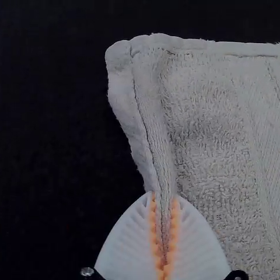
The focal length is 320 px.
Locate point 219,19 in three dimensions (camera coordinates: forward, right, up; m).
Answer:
(0.191, 0.050, 0.079)

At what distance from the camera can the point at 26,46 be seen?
0.569 ft

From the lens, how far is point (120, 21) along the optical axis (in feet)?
0.61

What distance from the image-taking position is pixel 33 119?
5.97 inches

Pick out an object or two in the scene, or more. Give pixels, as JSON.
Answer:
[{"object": "towel", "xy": [215, 128]}]

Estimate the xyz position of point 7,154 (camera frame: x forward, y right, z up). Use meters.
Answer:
(0.143, -0.064, -0.007)

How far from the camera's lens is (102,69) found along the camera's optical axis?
0.17 metres

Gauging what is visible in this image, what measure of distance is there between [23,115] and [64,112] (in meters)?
0.02

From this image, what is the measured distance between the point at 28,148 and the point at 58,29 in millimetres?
79

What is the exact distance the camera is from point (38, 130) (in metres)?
0.15

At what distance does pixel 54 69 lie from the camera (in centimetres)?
16.6

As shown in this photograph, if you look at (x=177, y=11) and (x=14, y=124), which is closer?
(x=14, y=124)

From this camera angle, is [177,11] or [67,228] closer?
[67,228]

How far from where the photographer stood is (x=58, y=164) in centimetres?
14.2

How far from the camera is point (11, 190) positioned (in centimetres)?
13.5

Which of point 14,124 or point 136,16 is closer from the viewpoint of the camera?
point 14,124

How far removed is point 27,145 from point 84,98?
0.04 metres

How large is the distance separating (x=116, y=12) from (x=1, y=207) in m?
0.13
